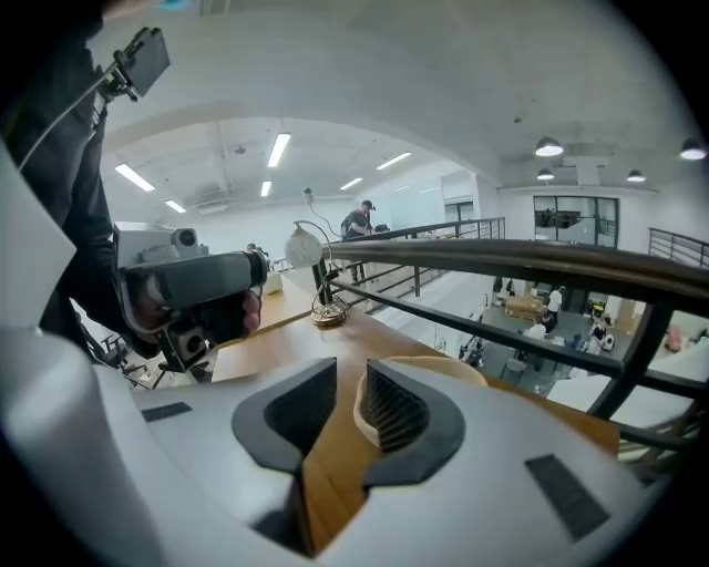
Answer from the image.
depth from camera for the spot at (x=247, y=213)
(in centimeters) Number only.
540.3
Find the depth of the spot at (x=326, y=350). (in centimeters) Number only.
53.1
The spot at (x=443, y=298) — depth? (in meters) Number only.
2.161
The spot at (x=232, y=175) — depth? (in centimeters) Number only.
393.4
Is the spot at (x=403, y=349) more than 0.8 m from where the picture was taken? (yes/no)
No.
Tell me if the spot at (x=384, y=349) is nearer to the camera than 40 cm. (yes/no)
No.
